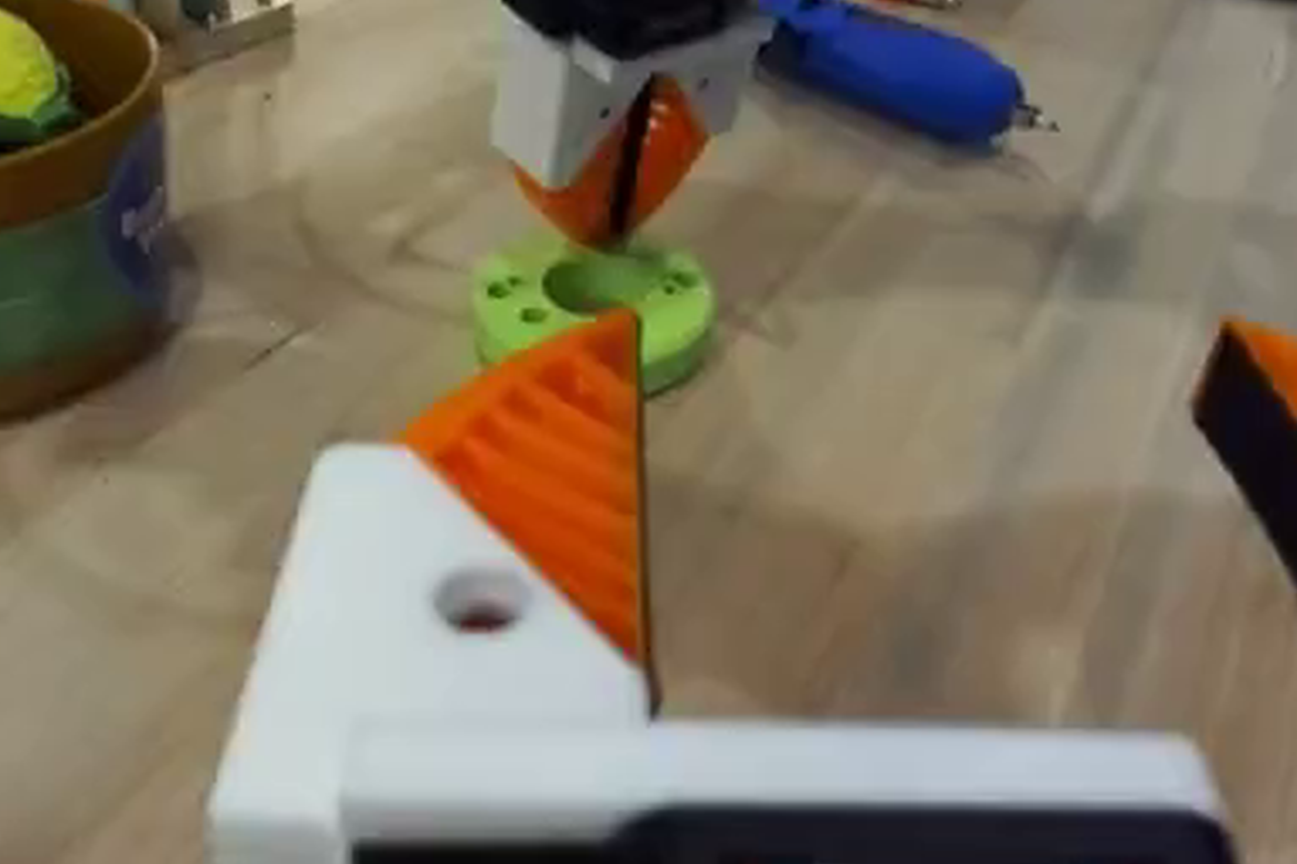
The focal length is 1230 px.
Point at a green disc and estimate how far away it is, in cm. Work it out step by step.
Position in the image: (550, 282)
Edge pixels: (476, 286), (709, 330)
Span in the image = √((709 − 476)² + (330 − 286)²) = 237 px
True span ≈ 8.6 cm
Distance = focal length × true span ÷ span in the image = 1230 × 8.6 ÷ 237 = 44.6 cm
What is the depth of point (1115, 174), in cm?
58.2
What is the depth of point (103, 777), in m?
0.305
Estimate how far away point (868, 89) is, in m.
0.596
